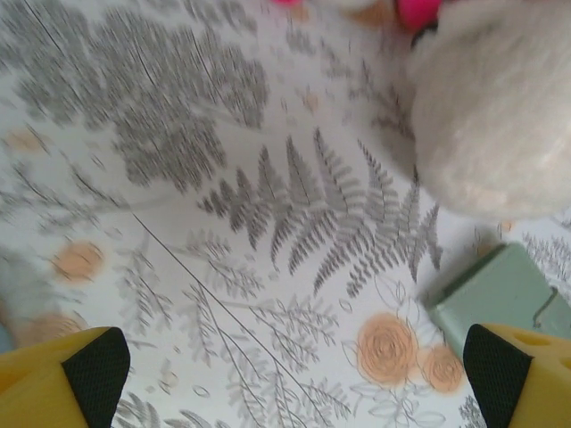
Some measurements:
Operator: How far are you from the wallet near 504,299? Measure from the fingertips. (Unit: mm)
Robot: roughly 172 mm
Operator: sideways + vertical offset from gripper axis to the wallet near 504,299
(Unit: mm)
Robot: 128 mm to the right / 65 mm down
